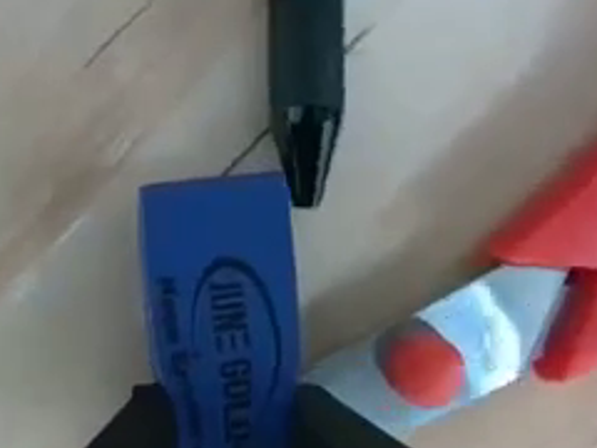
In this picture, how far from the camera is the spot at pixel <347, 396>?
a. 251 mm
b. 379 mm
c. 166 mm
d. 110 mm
d
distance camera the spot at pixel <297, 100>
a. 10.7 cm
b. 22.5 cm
a
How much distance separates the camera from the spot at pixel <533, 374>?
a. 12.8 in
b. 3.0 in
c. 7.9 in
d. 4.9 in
d
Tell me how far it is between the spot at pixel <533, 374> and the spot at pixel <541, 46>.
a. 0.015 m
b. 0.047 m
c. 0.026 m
b
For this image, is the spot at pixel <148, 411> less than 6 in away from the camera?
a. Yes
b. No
a
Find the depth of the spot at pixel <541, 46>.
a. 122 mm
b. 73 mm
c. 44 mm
a
